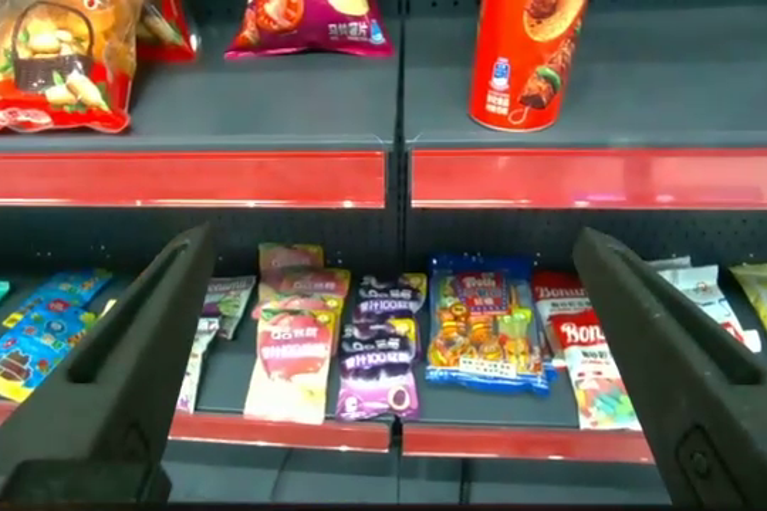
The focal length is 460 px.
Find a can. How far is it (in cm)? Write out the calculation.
Pixel: (529, 29)
Edges: (475, 56), (570, 68)
Size in the image = sqrt((570 - 475)**2 + (68 - 56)**2) = 96 px
True size ~ 6.3 cm
Distance from the camera = focal length * true size / size in the image = 460 * 6.3 / 96 = 30.2 cm
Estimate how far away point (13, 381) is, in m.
0.684
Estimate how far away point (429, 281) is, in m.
0.745
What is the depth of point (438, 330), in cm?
66.8
